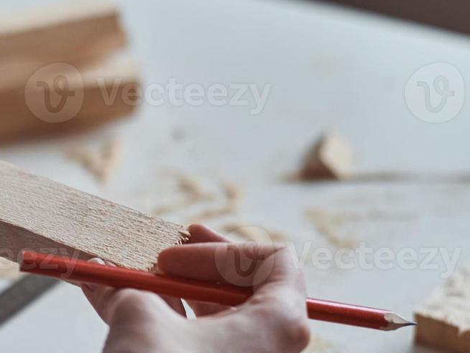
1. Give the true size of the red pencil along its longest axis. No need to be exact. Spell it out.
sixteen centimetres
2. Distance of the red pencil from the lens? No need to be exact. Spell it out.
sixty-one centimetres
